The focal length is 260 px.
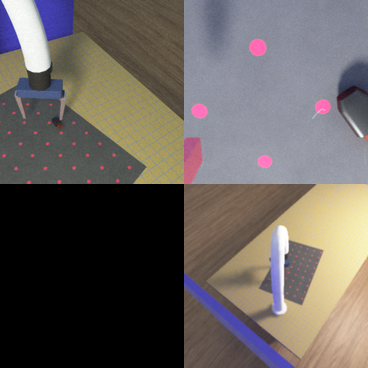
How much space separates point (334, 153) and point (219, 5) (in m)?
0.11

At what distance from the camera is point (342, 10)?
13.6 centimetres

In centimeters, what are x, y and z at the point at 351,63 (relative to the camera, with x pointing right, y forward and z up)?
(4.2, 14.5, 1.6)

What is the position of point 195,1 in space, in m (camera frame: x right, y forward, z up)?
(-0.041, 0.136, 0.046)

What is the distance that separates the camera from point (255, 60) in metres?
0.14

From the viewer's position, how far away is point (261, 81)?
149 millimetres

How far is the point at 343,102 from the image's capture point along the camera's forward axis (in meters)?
0.14

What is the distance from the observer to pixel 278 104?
15.4cm

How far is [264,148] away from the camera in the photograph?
16.4 cm

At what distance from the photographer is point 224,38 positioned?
5.58 inches

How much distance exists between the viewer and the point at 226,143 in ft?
0.53

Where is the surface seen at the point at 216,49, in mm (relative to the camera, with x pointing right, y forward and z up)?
(-32, 144, 23)

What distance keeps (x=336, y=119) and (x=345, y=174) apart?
0.135ft

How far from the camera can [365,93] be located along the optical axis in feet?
0.46
